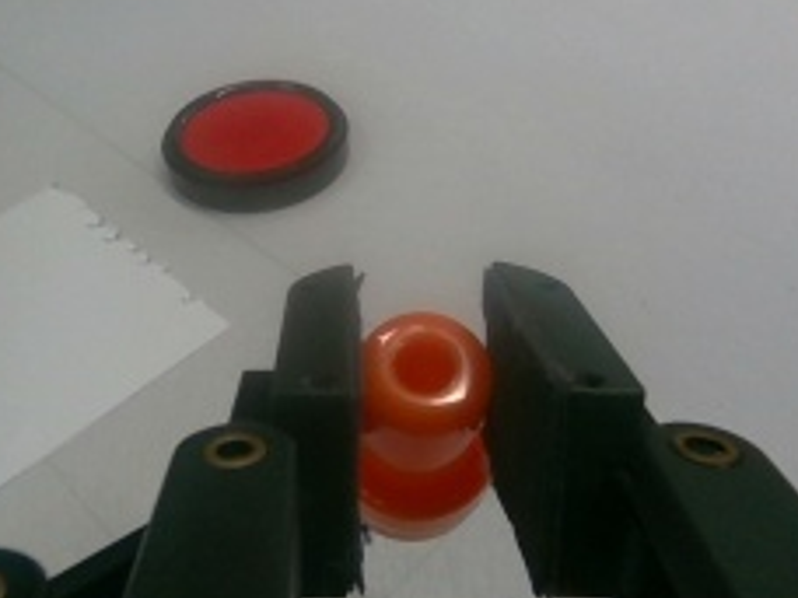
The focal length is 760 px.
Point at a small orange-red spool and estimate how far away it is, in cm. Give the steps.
Location: (425, 365)
Edge pixels: (422, 537), (430, 314)
Size in the image = √((430 - 422)² + (537 - 314)²) = 223 px
Physical size ≈ 2.9 cm
Distance = focal length · physical size / size in the image = 760 · 2.9 / 223 = 9.9 cm
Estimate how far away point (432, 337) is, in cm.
9.6
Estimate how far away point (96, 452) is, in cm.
20.2
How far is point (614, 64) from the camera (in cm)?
32.5
